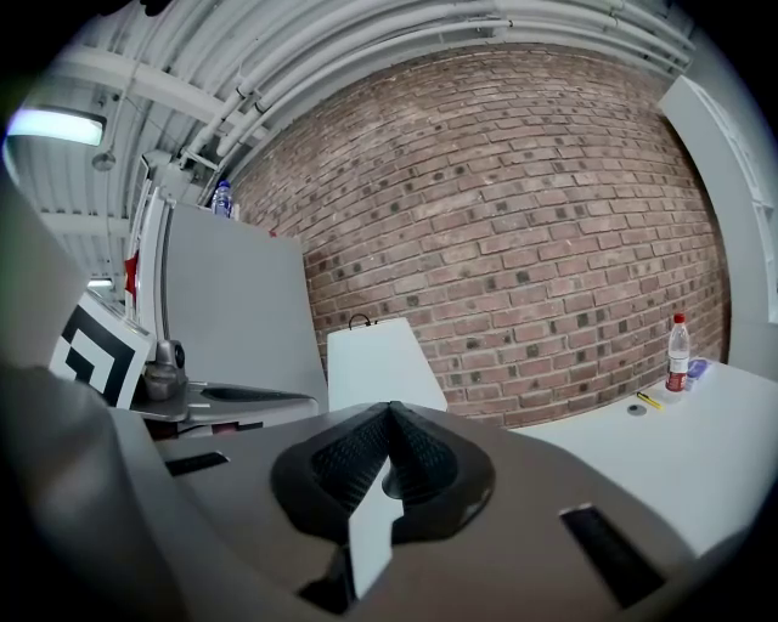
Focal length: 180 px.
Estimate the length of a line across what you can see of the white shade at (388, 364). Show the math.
True size ≈ 15.2 cm
Opposite edges: (328, 364), (428, 364)
Size in pixels = 428 − 328 = 100 px
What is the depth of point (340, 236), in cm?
69.8
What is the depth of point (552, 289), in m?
0.46
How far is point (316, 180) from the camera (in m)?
0.73
